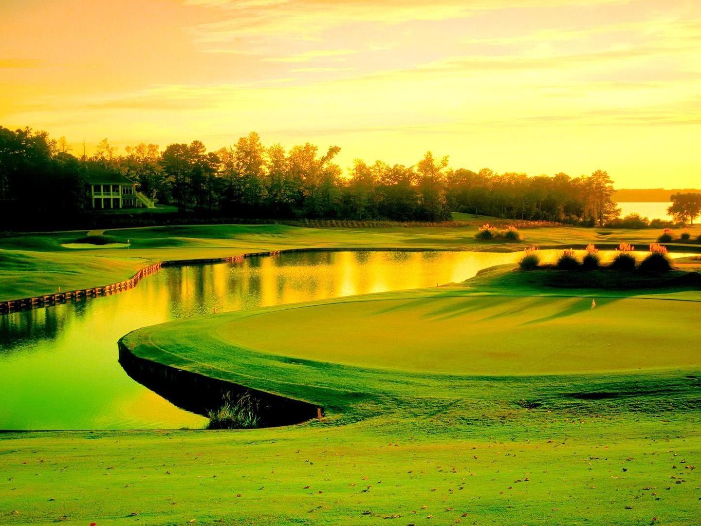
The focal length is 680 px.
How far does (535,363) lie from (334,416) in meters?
6.10

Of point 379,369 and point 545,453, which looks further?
point 379,369

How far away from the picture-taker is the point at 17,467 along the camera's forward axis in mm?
9995

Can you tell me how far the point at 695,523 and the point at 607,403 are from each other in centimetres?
775

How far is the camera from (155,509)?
24.8 ft

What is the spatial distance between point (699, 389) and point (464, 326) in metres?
9.36

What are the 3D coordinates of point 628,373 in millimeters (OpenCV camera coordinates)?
(6459, 2567, 15828)

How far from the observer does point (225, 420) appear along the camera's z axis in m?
15.3

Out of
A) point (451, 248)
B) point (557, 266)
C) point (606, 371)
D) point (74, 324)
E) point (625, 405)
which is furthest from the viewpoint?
point (451, 248)

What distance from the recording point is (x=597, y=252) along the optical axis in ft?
122

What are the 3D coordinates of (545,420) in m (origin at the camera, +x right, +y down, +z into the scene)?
(3.74, 3.01, 13.03)

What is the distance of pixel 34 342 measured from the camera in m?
24.7

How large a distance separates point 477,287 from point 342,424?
21617 mm

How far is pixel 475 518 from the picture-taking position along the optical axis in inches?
276

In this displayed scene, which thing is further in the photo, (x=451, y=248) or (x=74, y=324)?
(x=451, y=248)

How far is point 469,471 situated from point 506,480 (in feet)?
2.66

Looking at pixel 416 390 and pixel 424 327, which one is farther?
pixel 424 327

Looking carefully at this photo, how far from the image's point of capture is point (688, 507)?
6998 mm

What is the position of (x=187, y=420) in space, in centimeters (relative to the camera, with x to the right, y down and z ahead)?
(-391, 376, 1621)

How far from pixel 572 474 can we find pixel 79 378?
15386 mm

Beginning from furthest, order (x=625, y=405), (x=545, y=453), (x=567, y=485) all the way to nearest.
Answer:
(x=625, y=405), (x=545, y=453), (x=567, y=485)

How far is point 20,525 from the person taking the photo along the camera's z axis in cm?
704

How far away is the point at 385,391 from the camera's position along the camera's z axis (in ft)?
50.6
